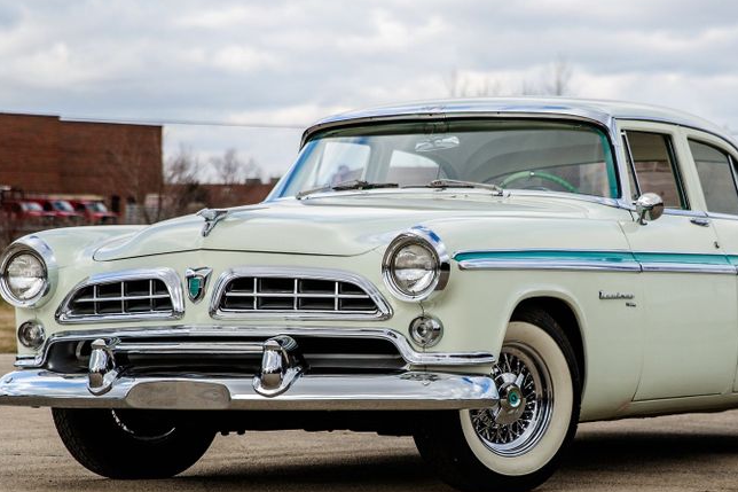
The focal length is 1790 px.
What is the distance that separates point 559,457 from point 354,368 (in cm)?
110

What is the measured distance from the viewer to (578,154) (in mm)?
8731

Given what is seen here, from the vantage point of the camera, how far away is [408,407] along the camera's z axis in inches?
272

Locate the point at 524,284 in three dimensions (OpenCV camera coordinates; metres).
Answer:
(0.64, 0.16, 7.43)

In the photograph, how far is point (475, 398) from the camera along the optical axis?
6.92 m

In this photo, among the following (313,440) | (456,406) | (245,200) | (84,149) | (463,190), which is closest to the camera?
(456,406)

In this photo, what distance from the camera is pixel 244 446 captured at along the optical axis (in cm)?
1013

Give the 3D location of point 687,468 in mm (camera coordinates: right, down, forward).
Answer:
(1604, 1122, 8989)

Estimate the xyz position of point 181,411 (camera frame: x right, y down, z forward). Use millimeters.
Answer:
(-771, 680, 7429)

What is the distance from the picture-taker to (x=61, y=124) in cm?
6910

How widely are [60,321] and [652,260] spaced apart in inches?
108

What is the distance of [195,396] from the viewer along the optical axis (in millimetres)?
7152

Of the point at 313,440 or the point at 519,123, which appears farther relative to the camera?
the point at 313,440

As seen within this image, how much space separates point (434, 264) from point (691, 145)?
9.80 feet

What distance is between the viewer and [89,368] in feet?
24.7

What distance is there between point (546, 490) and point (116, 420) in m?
2.07

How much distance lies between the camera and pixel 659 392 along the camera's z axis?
8412 mm

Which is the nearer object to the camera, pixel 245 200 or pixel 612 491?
pixel 612 491

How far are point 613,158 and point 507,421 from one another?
1.74 meters

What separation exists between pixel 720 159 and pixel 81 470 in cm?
388

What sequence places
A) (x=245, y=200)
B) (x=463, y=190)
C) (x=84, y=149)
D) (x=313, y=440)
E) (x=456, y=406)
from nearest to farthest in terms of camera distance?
(x=456, y=406), (x=463, y=190), (x=313, y=440), (x=245, y=200), (x=84, y=149)

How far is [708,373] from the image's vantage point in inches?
345

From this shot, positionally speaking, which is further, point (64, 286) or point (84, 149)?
point (84, 149)
